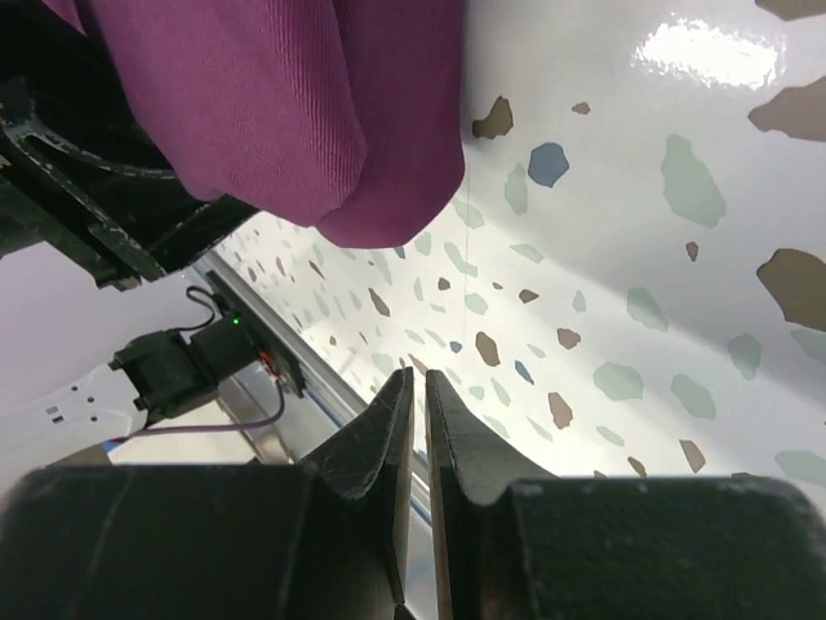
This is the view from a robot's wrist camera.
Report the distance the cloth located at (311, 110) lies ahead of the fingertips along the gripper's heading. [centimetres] 1.5 centimetres
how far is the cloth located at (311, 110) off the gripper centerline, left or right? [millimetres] left by 21 millimetres
